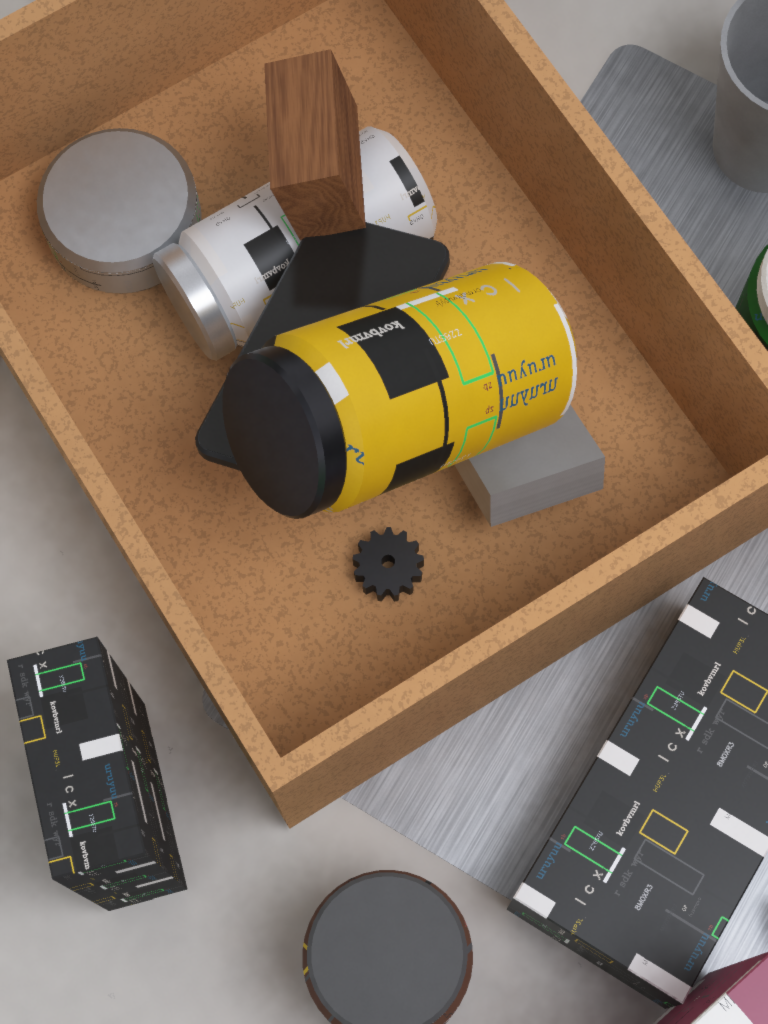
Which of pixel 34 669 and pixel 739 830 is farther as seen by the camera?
pixel 739 830

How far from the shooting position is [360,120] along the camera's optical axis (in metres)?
1.013

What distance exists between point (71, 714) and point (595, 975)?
29.4cm

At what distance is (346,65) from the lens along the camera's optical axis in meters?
1.023

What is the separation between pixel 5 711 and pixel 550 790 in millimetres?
277

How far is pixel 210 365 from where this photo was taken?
3.182ft

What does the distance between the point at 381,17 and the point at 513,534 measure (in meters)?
0.314

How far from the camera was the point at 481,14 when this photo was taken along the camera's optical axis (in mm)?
907

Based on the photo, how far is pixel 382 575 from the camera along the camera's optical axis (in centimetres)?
92.1

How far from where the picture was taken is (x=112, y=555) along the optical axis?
944mm

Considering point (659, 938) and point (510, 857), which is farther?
point (510, 857)

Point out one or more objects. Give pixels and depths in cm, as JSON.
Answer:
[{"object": "block", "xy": [314, 145], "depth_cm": 86.8}]

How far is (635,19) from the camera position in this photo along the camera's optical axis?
3.394 ft

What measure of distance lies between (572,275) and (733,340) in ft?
0.520

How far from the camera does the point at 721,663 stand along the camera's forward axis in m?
0.859

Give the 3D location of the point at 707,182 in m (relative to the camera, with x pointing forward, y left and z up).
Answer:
(1.002, -0.178, 0.182)

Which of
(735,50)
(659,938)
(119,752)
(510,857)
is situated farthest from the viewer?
(735,50)

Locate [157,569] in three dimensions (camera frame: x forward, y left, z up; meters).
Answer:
(0.815, 0.102, -0.026)
